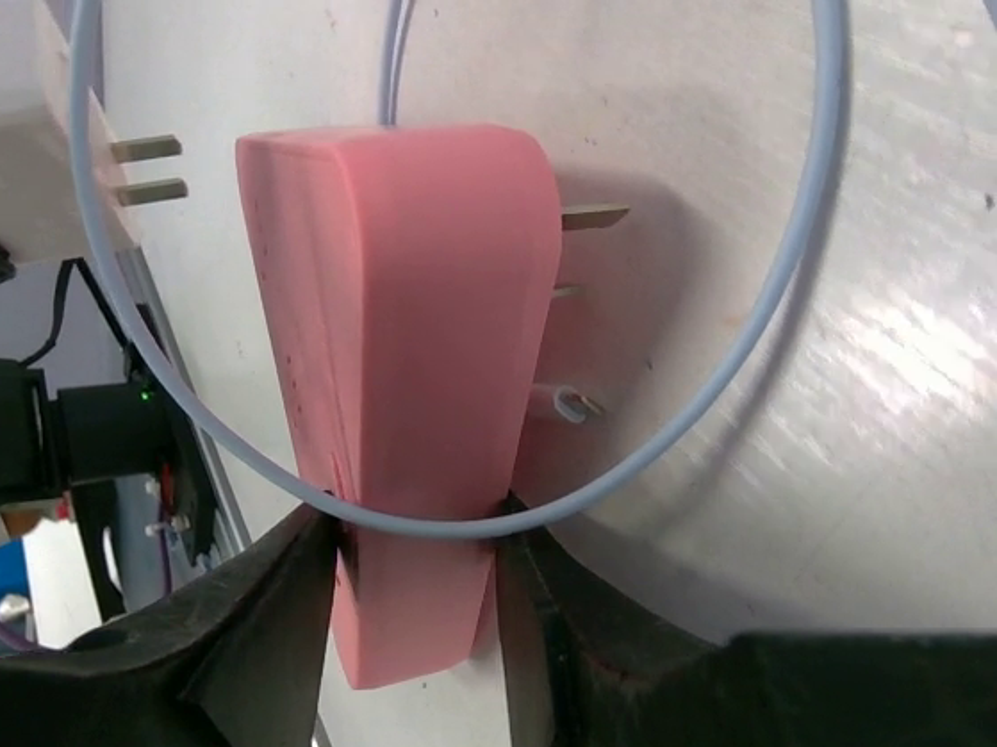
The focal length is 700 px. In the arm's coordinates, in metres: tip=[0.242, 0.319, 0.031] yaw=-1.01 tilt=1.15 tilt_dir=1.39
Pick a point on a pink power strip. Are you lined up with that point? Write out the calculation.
Pink power strip: at (409, 245)
Where the gripper would land if lowered vertically: (506, 493)
Gap right in the picture ≈ 0.045 m (measured in the arm's xy plane; from this camera angle, the point appears left of the landing spot)
Gap up in the picture ≈ 0.053 m
Picture right, in the arm's axes = (cos(yaw), sin(yaw)) = (cos(-1.01), sin(-1.01)) = (0.532, -0.847)
Picture up, in the arm's axes = (-sin(yaw), cos(yaw)) = (0.847, 0.532)
Move = gap right · picture right + gap up · picture up = 0.045 · (0.532, -0.847) + 0.053 · (0.847, 0.532) = (0.069, -0.010) m
New position = tip + move = (0.242, 0.319) + (0.069, -0.010) = (0.311, 0.309) m
Distance to move = √(0.069² + (-0.010)²) = 0.070 m
Lined up (within 0.02 m)? 0.070 ≥ 0.02, so no
